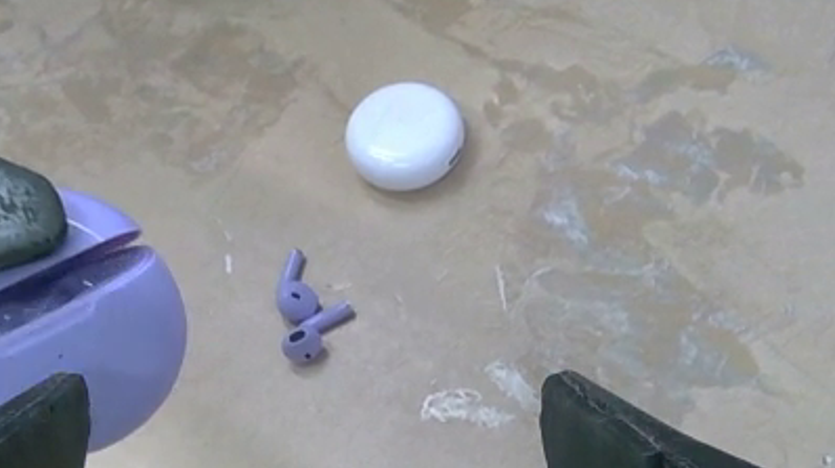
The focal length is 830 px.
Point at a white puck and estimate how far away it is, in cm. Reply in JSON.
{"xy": [405, 133], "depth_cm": 33.6}
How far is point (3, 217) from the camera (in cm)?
14.0
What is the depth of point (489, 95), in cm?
36.0
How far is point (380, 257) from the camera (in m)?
0.336
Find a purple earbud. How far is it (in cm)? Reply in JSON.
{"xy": [303, 345], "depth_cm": 31.3}
